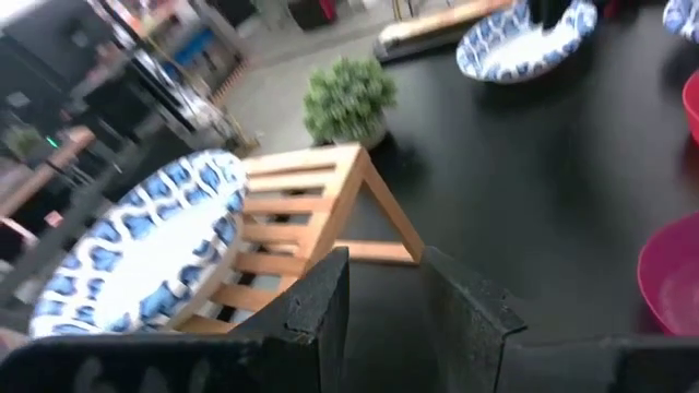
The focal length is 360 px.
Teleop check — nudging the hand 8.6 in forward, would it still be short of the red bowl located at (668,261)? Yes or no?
no
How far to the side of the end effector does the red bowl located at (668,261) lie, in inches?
9.2 in to the right
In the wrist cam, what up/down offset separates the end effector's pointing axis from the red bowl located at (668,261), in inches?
3.2 in down
